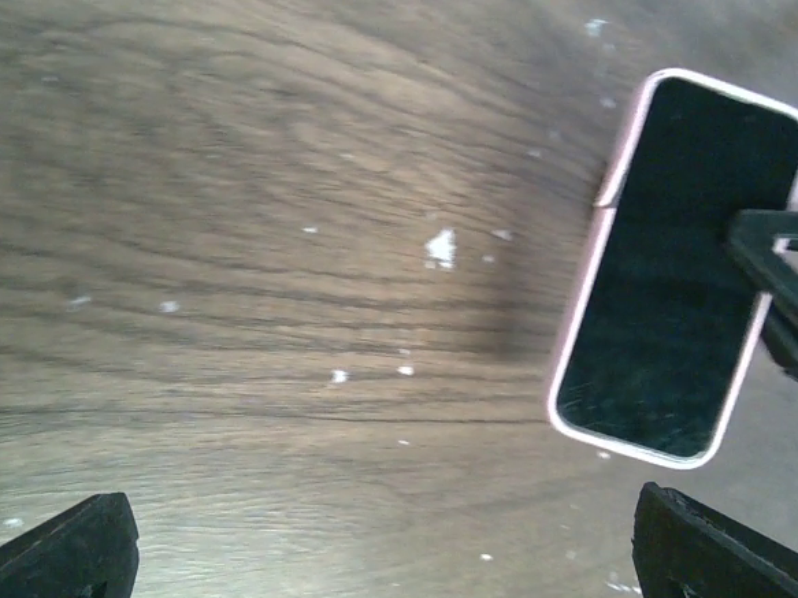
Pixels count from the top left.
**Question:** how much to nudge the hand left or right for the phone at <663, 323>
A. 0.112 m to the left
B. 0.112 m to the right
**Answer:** B

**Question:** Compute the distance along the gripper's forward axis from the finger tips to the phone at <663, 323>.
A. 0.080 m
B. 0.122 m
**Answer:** B

